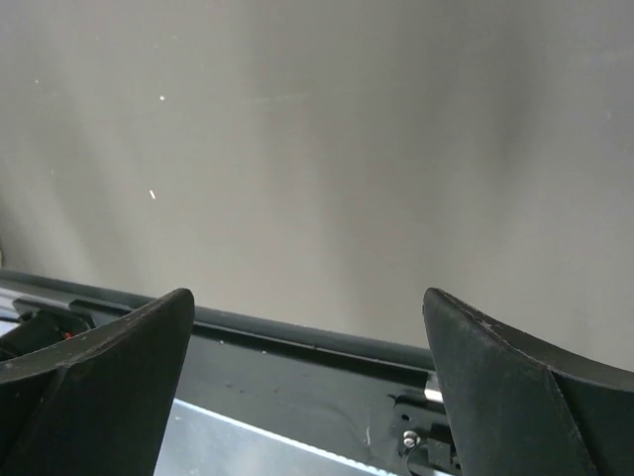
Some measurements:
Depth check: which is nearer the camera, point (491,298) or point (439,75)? Point (439,75)
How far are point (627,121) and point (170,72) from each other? Roughly 267 millimeters
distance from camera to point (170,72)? Roughly 269 millimeters
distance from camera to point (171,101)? Roughly 281 millimeters
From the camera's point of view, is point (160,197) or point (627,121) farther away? Point (160,197)
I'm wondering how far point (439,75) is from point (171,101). Roughly 189 millimeters
